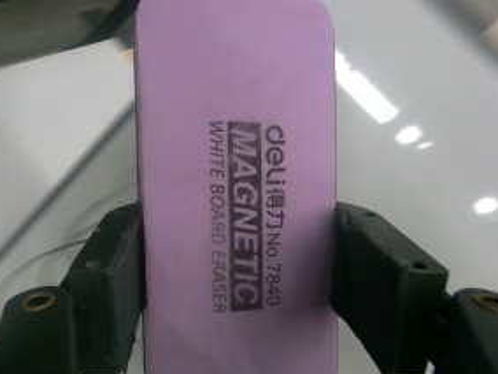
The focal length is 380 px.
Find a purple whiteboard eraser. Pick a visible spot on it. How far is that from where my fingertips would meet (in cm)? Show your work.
Where the fingertips would meet: at (234, 232), depth: about 11.2 cm
Purple whiteboard eraser: at (234, 57), depth: about 8.7 cm
Forward = object depth - fingertip depth = 8.7 - 11.2 = -2.5 cm
Right of the fingertips: about -0.2 cm
Down from the fingertips: about -4.1 cm
Total distance = sqrt(forward^2 + right^2 + down^2) = sqrt((-2.5)^2 + (-0.2)^2 + (-4.1)^2) = 4.8 cm
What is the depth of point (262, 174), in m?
0.089
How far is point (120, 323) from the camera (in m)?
0.072
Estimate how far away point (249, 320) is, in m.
0.091
